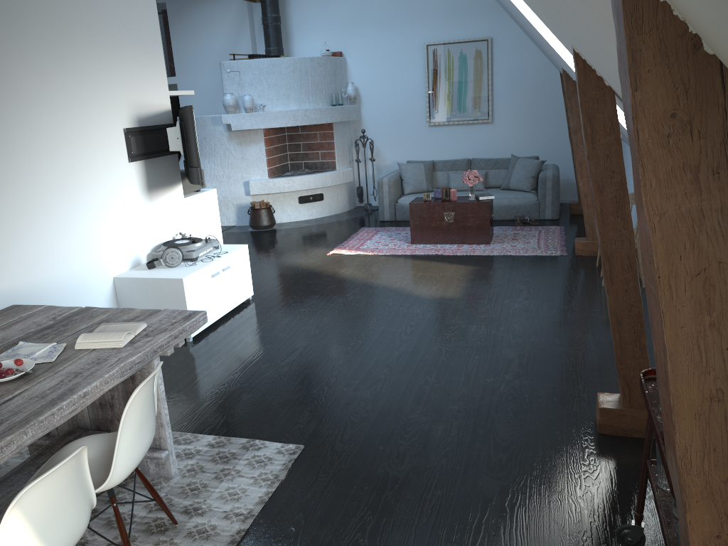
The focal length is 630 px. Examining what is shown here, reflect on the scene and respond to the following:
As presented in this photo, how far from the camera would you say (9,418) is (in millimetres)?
2021

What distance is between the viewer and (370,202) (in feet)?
33.4

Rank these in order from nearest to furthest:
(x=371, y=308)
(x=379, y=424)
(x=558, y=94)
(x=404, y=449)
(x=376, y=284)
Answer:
(x=404, y=449) < (x=379, y=424) < (x=371, y=308) < (x=376, y=284) < (x=558, y=94)

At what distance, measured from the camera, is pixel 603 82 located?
8.96ft

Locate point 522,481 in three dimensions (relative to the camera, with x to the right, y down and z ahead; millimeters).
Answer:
(712, 935, 2824)

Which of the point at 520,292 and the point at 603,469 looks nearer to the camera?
the point at 603,469

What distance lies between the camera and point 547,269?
19.8 feet

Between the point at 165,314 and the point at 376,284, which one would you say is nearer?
the point at 165,314

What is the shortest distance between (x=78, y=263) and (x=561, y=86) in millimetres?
6292

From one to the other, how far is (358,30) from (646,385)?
8.48 m

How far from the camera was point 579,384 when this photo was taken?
370cm

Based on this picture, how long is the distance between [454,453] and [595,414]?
0.84 meters

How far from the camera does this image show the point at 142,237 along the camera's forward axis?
5.15 metres

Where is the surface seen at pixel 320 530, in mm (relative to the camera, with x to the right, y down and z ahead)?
(-177, 1059, 2591)

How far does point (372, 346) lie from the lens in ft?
14.6

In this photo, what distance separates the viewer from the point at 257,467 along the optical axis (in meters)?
3.05

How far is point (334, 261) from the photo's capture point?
22.5 feet

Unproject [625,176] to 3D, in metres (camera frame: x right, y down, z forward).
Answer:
(1.16, -0.43, 2.81)

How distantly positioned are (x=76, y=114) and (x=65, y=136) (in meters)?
0.20

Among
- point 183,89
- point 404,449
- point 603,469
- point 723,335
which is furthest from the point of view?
point 183,89

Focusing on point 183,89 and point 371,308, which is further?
point 183,89

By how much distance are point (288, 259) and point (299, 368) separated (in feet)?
9.95

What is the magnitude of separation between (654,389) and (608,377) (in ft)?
5.80
